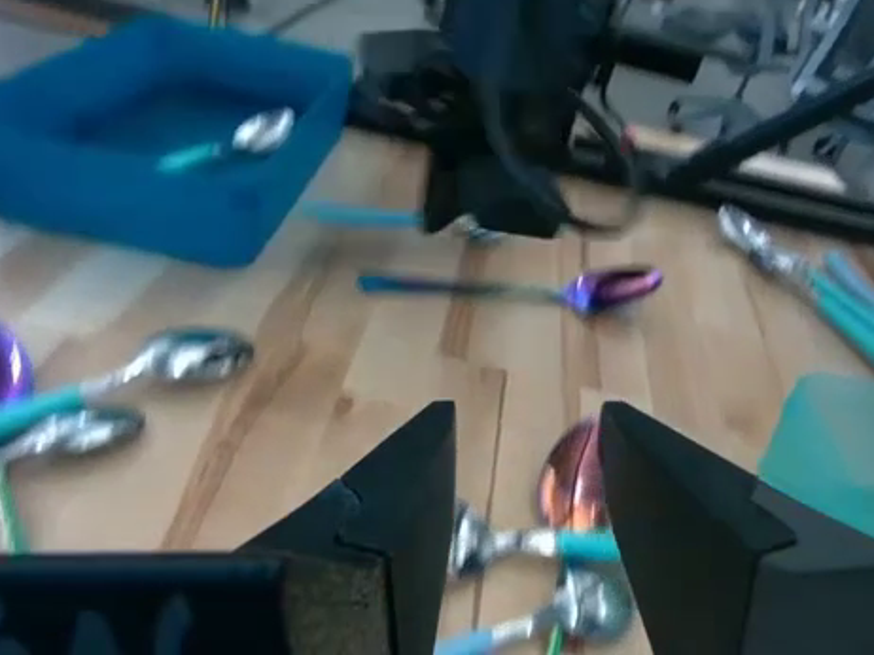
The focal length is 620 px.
> From the camera's viewpoint, should the silver spoon near (x=80, y=434) be moved left or right to close the sideways gap to the pale blue handle near (x=589, y=548)?
Right.
> Someone told to hand over the right one of the silver spoon near (x=80, y=434) and the pale blue handle near (x=589, y=548), as seen in this photo, gives the silver spoon near (x=80, y=434). Was that wrong?
Yes.
> Which side of the photo, top or bottom, should a crop start from so that the pale blue handle near (x=589, y=548) disappears before the silver spoon near (x=80, y=434)?
Bottom.
